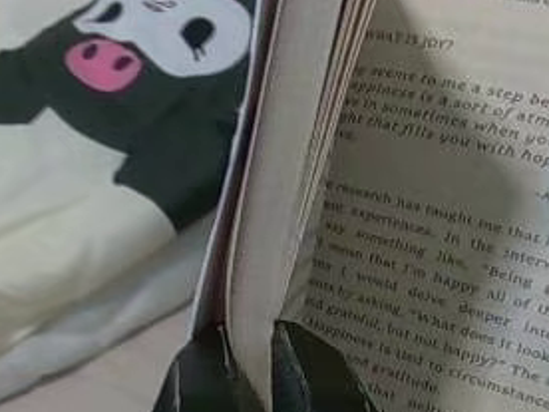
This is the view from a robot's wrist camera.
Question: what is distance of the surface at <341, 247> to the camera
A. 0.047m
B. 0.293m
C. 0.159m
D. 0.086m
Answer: C.

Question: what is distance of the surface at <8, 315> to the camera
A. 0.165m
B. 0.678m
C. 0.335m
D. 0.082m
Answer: C.

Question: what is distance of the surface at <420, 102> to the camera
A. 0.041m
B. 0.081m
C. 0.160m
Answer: C.

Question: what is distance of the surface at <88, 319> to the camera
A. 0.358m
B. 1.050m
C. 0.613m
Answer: A.

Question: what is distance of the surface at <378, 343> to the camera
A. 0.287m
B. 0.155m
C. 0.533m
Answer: B.

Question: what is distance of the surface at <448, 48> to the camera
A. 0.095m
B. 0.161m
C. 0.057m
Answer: B.

